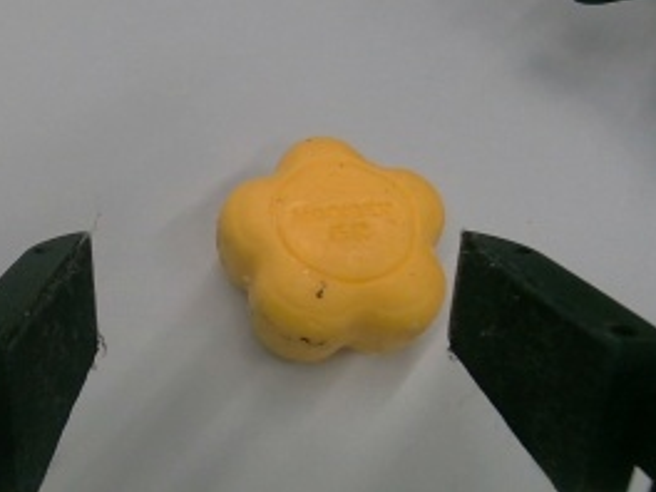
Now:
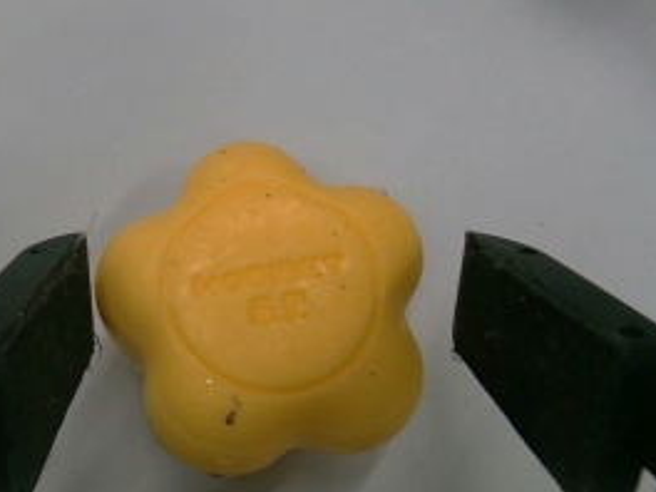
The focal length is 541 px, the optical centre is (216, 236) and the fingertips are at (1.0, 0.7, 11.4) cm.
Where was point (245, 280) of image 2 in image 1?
[327, 215]
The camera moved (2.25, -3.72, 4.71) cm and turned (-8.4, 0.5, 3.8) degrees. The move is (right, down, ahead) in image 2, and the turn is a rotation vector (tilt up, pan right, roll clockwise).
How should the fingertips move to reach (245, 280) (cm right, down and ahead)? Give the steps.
In image 1: (327, 215)
Lens distortion: small
Corrected for the turn = (327, 215) rotated by (8.4, -0.5, -3.8) degrees = (320, 127)
Parallax in y = 127 - 280 = -153 px
Pixels from centre = 127 - 236 = -109 px
Depth = (focal length * move down - pixels from centre * move ahead) / parallax = (541 * (-3.72) - (-109) * 4.71) / (-153) = (-2012.52 - (-513.39)) / (-153) = -1499.13 / (-153) = 9.8 cm
Right of the camera = (x - centre x) * depth / focal length = (245 - 216) * 9.8 / 541 = 0.5 cm
Down from the camera = (y - centre y) * depth / focal length = (280 - 236) * 9.8 / 541 = 0.8 cm
From the fingertips = (right, down, depth) - fingertips = (0.5, 0.8, 9.8) - (1.0, 0.7, 11.4) = (-0.5, 0.1, -1.6) cm
If I closed now, would that point be between the fingertips? yes
